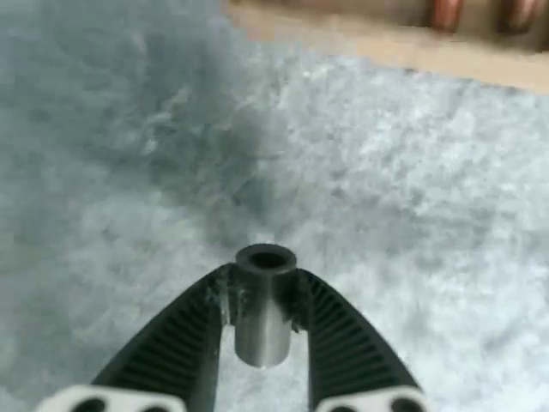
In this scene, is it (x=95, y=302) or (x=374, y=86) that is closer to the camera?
(x=374, y=86)

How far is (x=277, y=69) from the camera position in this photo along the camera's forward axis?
14.0cm

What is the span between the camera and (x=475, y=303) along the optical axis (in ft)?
0.507

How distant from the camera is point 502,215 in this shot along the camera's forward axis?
0.148 metres

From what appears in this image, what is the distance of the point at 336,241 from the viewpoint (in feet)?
0.502

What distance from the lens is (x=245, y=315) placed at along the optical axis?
0.113 metres

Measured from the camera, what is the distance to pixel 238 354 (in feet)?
0.397

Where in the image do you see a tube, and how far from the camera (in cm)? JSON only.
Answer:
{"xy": [262, 322], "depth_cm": 11.2}

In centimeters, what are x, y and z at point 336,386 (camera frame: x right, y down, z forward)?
(1.1, 3.7, 8.1)

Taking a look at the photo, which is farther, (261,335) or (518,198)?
(518,198)

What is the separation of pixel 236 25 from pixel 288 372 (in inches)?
5.51

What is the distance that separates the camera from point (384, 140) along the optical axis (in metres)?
0.144

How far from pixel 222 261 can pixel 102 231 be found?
0.050m

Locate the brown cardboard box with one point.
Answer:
(378, 47)

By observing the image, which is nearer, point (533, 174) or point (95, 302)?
point (533, 174)

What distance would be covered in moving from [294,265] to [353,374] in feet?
0.122

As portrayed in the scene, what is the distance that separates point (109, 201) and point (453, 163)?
0.134m

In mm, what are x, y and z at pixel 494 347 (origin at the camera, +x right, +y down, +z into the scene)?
(86, 57, 159)

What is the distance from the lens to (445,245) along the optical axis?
0.495 feet
